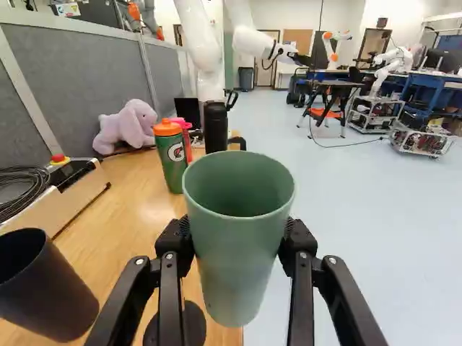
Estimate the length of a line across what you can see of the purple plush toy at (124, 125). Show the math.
Physical size ≈ 24.0 cm
Opposite edges: (99, 131), (156, 119)
Size in the image = √((156 - 99)² + (131 - 119)²) = 58 px
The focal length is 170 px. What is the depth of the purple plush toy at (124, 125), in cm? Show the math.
Depth = focal length · physical size / size in the image = 170 · 24.0 / 58 = 70.3 cm
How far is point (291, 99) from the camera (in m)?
5.357
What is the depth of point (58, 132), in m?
0.590
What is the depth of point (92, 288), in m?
0.305
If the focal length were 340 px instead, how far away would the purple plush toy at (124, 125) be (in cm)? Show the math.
Depth = focal length · physical size / size in the image = 340 · 24.0 / 58 = 140.7 cm
